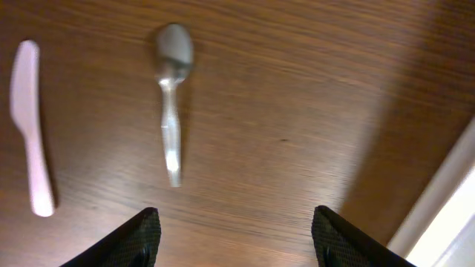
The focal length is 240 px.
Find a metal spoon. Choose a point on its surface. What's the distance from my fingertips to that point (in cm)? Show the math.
Where the fingertips would meet: at (235, 219), depth ≈ 9.5 cm
Metal spoon: at (174, 40), depth ≈ 17.2 cm
Forward = object depth - fingertip depth = 17.2 - 9.5 = 7.7 cm
Right of the fingertips ≈ -4.5 cm
Down from the fingertips ≈ -10.1 cm
Total distance = √(forward² + right² + down²) = √(7.7² + (-4.5)² + (-10.1)²) = 13.5 cm
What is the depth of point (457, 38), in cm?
15.8
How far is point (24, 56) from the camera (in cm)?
18.6
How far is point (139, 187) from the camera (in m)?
0.23
